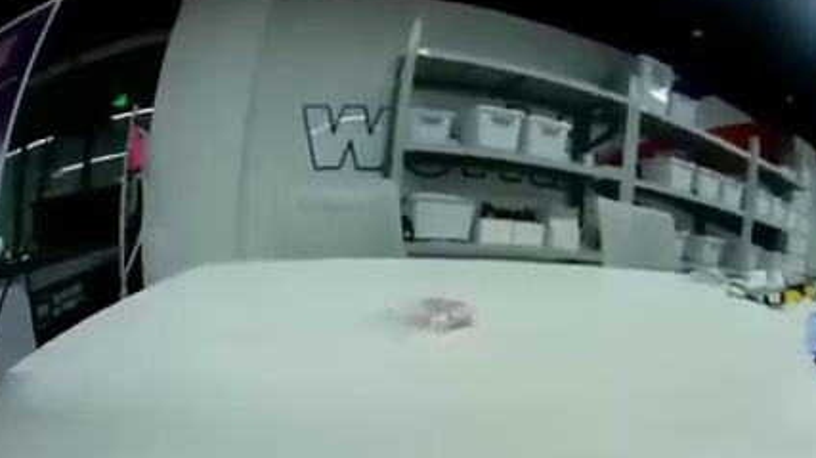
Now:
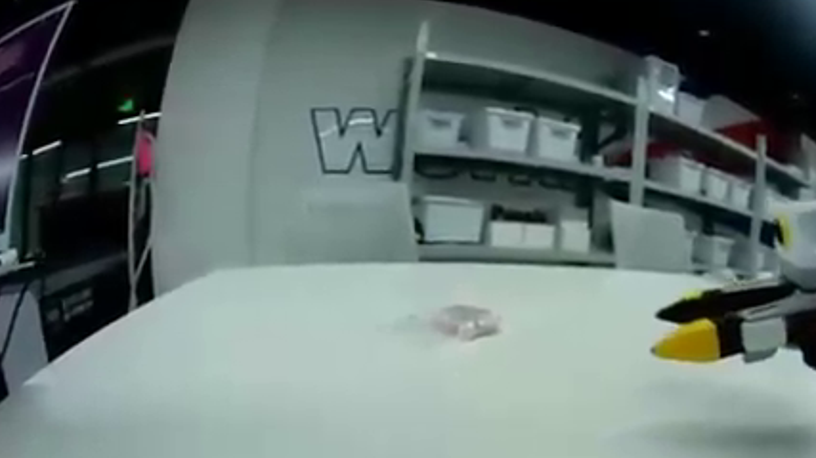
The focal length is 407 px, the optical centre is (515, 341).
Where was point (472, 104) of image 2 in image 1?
[464, 101]
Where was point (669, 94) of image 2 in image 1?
[662, 94]
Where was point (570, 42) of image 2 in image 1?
[563, 41]
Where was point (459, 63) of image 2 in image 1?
[452, 61]
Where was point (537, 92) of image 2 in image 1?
[529, 90]
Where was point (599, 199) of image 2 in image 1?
[589, 198]
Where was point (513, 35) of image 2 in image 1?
[506, 33]
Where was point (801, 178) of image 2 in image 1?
[794, 179]
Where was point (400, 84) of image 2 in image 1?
[392, 82]
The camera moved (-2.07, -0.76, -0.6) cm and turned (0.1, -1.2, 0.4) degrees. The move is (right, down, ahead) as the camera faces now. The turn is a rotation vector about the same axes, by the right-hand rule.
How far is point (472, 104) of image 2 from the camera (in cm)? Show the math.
Match in image 1: (464, 101)
Lens distortion: too large to triangulate
Depth ≈ 242.7 cm
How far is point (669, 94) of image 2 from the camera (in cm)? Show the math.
Match in image 1: (662, 94)
Lens distortion: too large to triangulate
Depth ≈ 246.3 cm
